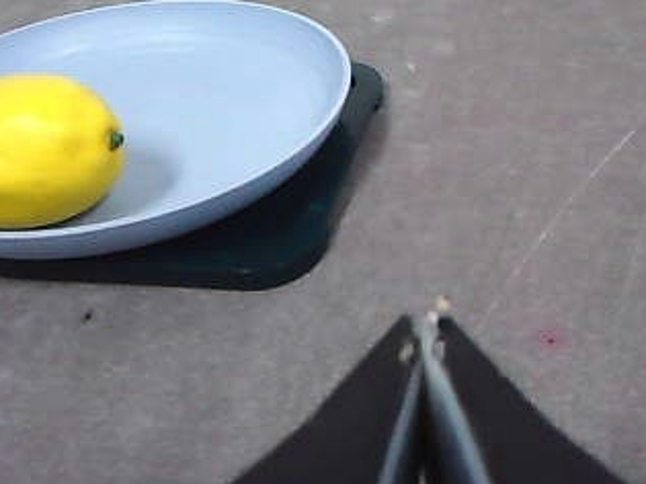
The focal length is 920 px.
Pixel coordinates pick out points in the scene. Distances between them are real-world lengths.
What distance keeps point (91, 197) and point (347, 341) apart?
0.11m

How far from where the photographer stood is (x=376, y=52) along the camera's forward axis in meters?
0.48

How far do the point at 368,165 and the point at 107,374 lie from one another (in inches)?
5.52

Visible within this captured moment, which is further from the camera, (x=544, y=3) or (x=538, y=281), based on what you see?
(x=544, y=3)

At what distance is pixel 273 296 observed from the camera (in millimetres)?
335

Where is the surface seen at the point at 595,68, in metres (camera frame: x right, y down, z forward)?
(0.134, -0.085, 0.438)

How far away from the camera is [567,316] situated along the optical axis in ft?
1.01

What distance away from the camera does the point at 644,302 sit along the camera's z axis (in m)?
0.31

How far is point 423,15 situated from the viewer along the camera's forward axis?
20.07 inches

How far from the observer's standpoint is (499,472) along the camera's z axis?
3.43 inches

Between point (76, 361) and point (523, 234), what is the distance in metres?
0.16

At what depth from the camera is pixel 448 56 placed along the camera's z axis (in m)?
0.47

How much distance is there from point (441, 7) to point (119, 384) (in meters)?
0.30

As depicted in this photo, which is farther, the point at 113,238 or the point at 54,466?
the point at 113,238

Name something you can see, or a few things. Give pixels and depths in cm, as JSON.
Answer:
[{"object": "lemon", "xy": [21, 148], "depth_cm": 33.3}, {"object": "light-blue plate", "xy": [224, 83], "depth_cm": 43.5}, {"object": "flat black tray", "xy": [265, 236], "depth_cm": 35.2}]

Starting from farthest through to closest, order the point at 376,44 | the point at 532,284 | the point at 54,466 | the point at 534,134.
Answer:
1. the point at 376,44
2. the point at 534,134
3. the point at 532,284
4. the point at 54,466

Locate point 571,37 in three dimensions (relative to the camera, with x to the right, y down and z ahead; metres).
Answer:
(0.129, -0.107, 0.467)

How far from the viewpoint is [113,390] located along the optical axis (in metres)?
0.31
